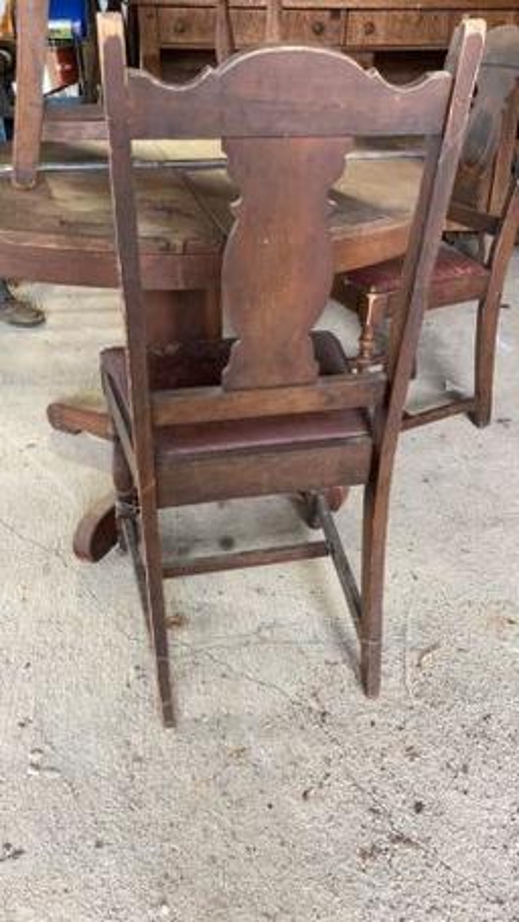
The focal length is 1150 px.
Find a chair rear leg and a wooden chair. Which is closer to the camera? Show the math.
Chair rear leg: pixel (144, 570), depth ≈ 182.4 cm
Wooden chair: pixel (270, 313), depth ≈ 152.2 cm
Compare the depths: 152.2 < 182.4
Closer to the camera: wooden chair
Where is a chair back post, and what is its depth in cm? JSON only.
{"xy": [126, 240], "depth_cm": 143.0}
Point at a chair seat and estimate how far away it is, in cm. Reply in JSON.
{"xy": [244, 430], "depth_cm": 168.6}
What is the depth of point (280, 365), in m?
1.579
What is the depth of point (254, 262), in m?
1.472
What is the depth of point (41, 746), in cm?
180.5
